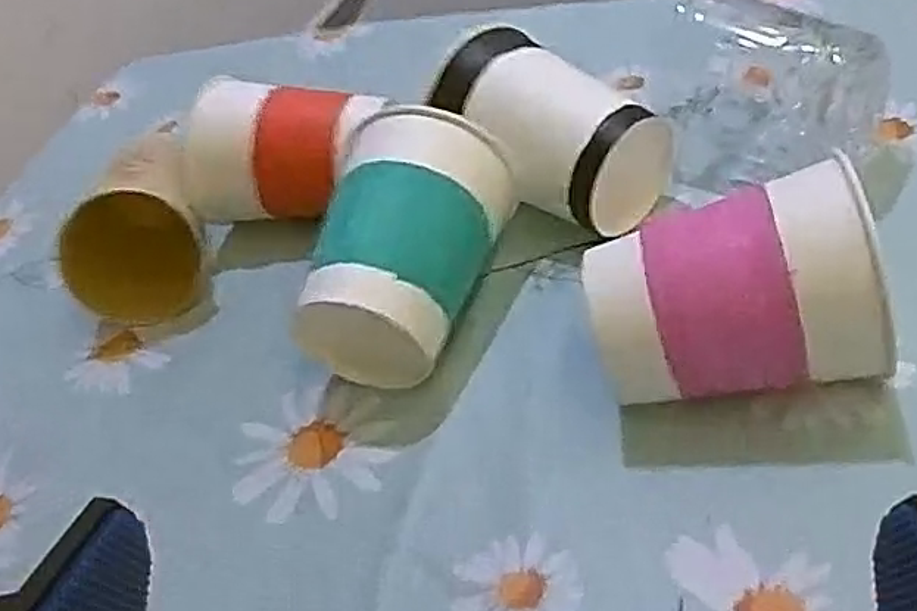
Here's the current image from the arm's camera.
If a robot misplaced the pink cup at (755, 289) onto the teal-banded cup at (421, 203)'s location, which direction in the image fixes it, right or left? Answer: Right
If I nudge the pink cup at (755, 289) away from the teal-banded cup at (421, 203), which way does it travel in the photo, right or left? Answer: Right
